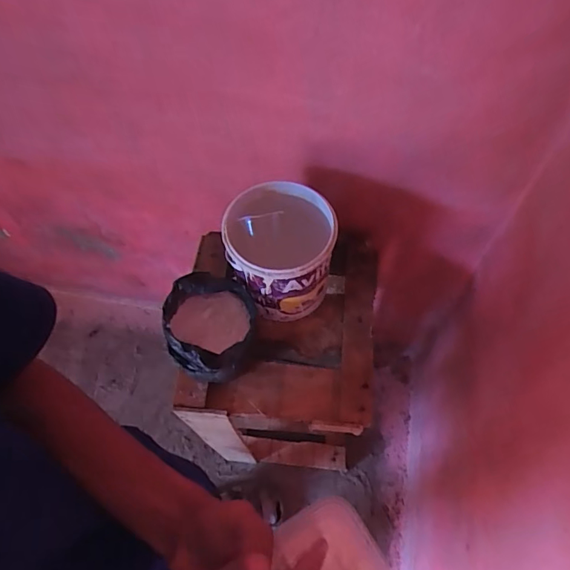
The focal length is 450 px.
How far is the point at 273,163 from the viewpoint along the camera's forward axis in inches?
33.21

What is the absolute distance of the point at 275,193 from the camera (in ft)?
2.571

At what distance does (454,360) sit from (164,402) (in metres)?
0.853

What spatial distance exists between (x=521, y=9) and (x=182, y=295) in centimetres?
63.8

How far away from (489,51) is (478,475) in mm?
687

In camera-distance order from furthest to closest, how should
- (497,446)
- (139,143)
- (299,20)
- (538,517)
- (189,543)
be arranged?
(139,143) → (497,446) → (299,20) → (538,517) → (189,543)

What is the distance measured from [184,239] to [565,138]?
827 millimetres

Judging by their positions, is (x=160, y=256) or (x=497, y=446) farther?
(x=160, y=256)

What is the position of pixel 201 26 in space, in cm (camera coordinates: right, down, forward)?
(-12.0, -37.1, 66.6)

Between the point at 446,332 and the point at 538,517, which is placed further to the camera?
the point at 446,332

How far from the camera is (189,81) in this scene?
74.6 centimetres

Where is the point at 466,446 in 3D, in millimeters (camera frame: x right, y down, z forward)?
(372, 331, 915)

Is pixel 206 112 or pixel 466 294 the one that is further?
pixel 466 294

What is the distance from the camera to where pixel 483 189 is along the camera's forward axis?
2.634 feet

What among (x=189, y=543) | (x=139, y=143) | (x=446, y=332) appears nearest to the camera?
(x=189, y=543)

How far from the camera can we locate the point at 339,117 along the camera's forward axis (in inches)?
29.63

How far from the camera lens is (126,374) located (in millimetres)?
1440

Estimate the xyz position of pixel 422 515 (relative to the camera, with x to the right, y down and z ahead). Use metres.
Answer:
(0.337, 0.565, 1.091)

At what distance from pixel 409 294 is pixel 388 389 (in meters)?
0.408

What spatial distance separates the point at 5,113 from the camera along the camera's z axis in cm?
85.4

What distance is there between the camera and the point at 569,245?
0.597m

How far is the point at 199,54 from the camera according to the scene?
702 mm

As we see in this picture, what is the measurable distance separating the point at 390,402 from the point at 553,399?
2.810 feet
